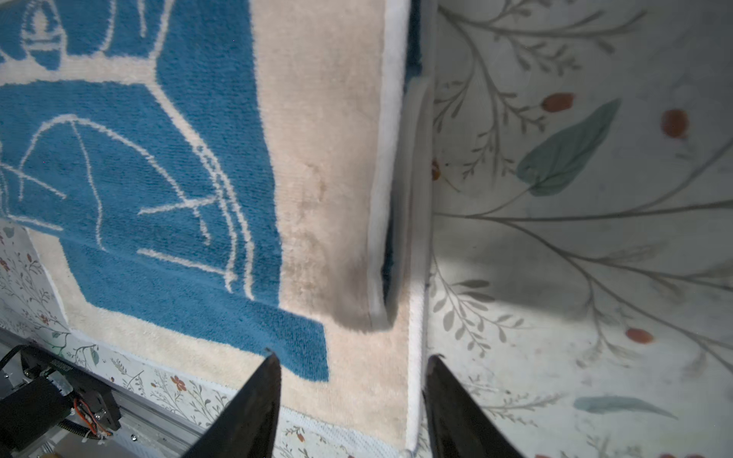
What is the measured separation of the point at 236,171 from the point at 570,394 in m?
0.168

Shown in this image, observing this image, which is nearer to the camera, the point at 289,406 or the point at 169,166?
the point at 169,166

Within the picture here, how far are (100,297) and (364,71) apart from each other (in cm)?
27.7

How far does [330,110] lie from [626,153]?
0.096 meters

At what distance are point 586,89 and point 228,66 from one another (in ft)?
0.380

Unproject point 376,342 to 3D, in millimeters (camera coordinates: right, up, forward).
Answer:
(12, -60, 139)

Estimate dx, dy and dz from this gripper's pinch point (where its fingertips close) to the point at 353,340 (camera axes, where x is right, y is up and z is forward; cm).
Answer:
(0.1, -1.0, 4.7)

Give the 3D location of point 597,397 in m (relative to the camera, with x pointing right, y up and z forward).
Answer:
(0.103, -0.069, 0.109)

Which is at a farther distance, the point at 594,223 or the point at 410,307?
the point at 410,307

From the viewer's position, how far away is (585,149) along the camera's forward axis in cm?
8.5

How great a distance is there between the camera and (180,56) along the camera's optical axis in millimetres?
91

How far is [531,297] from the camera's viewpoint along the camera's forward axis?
106mm

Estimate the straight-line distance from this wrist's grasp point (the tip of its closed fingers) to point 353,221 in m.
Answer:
0.051

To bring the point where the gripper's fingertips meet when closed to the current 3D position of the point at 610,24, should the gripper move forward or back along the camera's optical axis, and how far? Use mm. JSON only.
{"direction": "back", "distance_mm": 20}

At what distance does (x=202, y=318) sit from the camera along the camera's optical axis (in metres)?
0.170

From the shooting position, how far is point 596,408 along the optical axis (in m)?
0.110

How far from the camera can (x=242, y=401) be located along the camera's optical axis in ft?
0.225

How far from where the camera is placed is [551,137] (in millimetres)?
87

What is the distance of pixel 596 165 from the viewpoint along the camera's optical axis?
0.279 feet

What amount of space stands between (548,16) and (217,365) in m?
0.253

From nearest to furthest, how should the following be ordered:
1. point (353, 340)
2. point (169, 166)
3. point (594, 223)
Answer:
point (594, 223) < point (169, 166) < point (353, 340)

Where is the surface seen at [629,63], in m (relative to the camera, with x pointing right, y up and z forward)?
(0.081, 0.044, 0.075)

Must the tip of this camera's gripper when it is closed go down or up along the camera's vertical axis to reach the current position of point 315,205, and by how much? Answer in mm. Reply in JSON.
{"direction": "up", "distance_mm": 57}

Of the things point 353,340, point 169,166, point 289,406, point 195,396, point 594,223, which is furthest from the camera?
point 195,396

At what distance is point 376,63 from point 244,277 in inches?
3.93

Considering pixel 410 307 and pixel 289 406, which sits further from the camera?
pixel 289 406

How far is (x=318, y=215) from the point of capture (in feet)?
0.332
